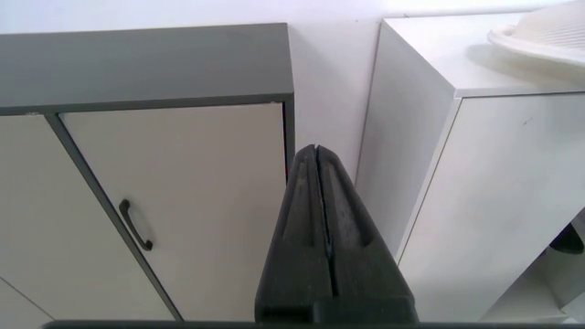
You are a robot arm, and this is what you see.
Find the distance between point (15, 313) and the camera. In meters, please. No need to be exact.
Roughly 0.59 meters.
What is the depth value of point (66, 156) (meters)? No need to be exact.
Roughly 0.35 meters.
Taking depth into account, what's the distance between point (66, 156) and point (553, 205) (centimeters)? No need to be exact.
Roughly 67 centimeters.
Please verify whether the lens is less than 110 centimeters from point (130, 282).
Yes.
